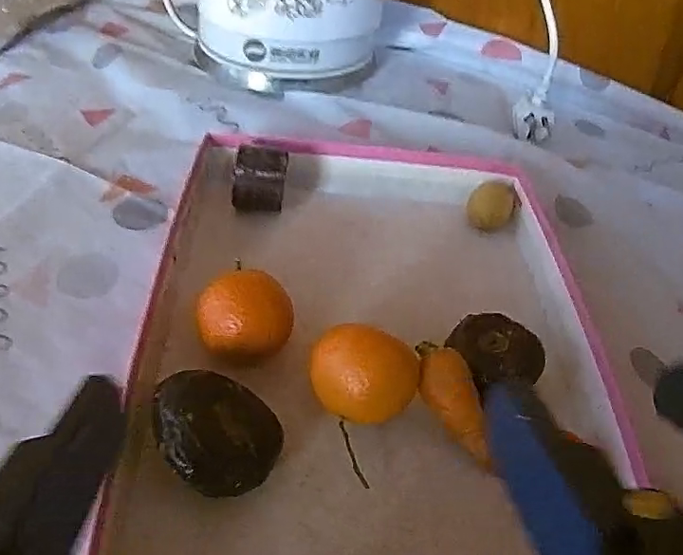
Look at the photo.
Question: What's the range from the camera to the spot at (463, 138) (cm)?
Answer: Approx. 37.8 centimeters

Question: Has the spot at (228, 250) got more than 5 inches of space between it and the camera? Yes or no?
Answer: Yes

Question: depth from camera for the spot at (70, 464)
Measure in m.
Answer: Approx. 0.083 meters

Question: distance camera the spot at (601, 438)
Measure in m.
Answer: Approx. 0.220 meters

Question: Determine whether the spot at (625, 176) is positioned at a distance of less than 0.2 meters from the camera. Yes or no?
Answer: No

